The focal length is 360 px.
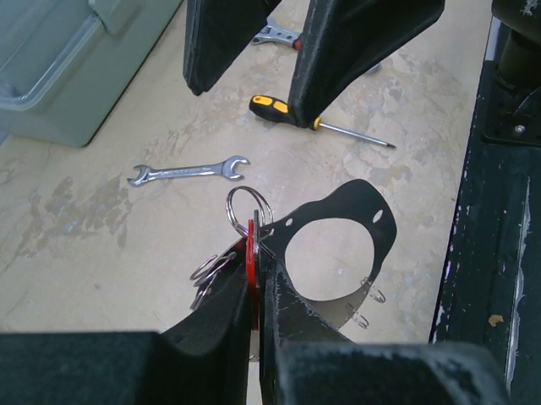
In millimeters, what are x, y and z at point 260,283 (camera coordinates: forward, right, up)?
(124, -3, -28)

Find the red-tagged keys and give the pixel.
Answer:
(249, 253)

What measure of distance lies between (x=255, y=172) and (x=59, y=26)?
326 mm

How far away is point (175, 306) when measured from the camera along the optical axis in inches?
15.92

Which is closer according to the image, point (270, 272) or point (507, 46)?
point (270, 272)

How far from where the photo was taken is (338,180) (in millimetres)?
427

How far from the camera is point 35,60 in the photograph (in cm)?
47.0

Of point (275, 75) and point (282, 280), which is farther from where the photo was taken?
point (275, 75)

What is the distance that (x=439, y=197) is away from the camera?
388 mm

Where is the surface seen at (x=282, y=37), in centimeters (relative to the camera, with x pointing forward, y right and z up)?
(55.9, 1.9, 25.4)

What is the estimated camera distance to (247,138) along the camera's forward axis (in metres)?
0.493

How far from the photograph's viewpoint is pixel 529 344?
0.980ft

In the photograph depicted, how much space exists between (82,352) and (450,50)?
0.561 metres

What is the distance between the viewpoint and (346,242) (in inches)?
15.26

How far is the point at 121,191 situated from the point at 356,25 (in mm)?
448

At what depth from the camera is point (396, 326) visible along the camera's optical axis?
33.9cm

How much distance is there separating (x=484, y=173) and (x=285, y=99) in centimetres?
27.2

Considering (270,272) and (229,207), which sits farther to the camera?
(229,207)
